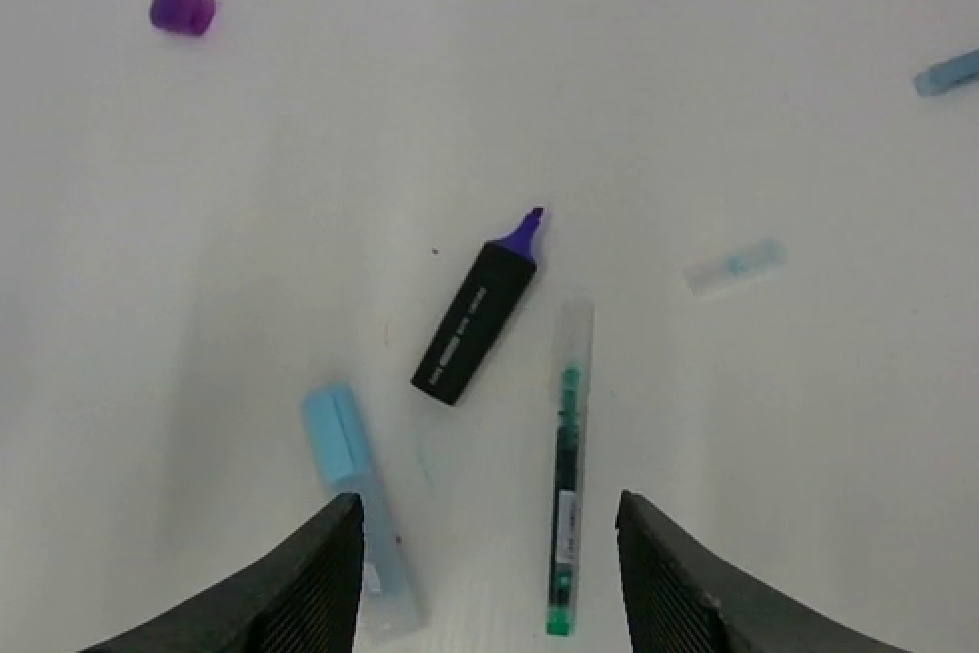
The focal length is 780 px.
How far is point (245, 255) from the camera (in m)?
0.403
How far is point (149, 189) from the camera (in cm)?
43.0
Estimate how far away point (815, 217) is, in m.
0.337
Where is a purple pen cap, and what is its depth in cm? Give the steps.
Location: (183, 13)
Edges: (150, 8), (212, 14)
Size in the image = sqrt((212 - 150)^2 + (14 - 8)^2) = 62 px
Real size ≈ 3.6 cm
Depth = focal length * real size / size in the image = 780 * 3.6 / 62 = 45.3 cm
